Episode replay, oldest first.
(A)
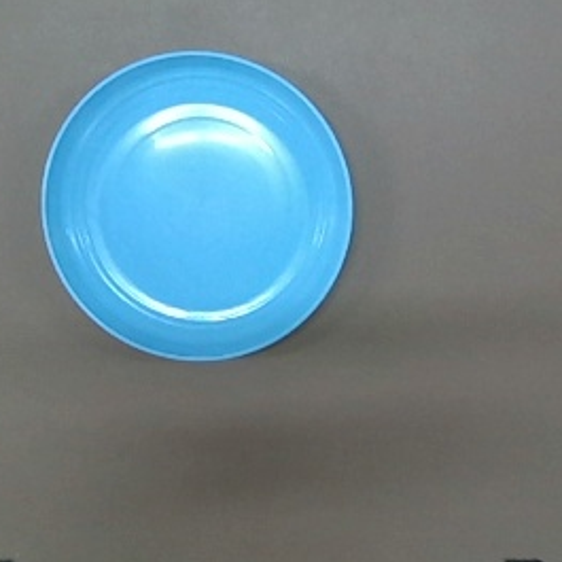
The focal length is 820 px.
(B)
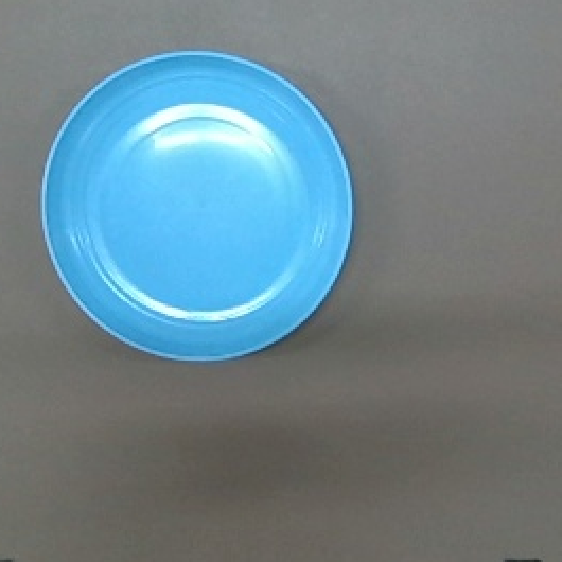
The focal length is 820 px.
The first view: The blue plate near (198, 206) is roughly 198 mm across.
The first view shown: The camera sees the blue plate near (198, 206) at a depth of 538 mm.
